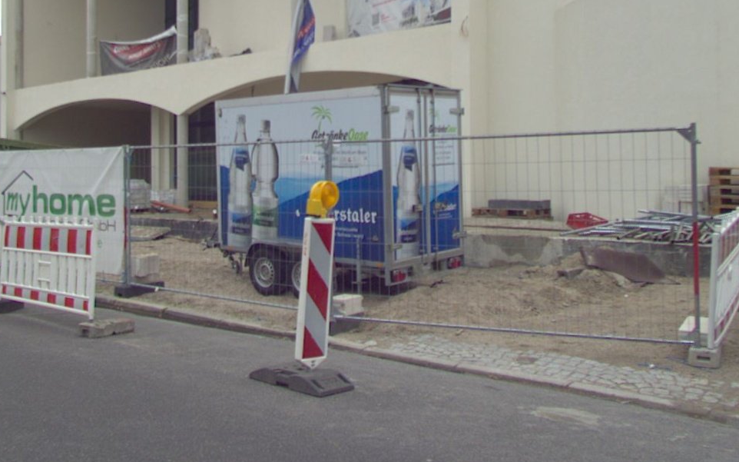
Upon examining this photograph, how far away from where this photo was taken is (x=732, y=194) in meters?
12.6

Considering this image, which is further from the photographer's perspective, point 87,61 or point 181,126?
point 87,61

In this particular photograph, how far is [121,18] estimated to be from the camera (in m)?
28.3

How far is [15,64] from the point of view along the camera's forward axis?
81.2 feet

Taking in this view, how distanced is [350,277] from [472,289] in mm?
2134

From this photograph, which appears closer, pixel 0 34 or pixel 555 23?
pixel 555 23

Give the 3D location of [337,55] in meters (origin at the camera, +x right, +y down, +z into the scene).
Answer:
(-0.70, -3.78, 16.85)

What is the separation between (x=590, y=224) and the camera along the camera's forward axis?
41.8ft

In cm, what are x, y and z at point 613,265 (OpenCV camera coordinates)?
(310, 41, 1045)

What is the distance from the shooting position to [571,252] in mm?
11686

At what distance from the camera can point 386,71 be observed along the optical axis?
16147 millimetres

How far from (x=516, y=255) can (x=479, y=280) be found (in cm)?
120

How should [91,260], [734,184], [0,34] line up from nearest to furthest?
[91,260], [734,184], [0,34]

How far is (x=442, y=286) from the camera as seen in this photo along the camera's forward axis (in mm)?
10272

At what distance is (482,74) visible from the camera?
1516cm

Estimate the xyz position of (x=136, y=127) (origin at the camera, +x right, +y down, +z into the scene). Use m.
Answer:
(-9.17, -3.94, 29.14)

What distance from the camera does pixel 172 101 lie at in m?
20.1

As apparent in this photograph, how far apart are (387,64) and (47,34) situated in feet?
50.9

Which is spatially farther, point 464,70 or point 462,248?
point 464,70

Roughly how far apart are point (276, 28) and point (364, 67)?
4663 millimetres

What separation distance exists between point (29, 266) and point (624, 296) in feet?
23.2

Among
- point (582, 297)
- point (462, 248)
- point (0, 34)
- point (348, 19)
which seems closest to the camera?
point (582, 297)

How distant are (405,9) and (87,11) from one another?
15169mm
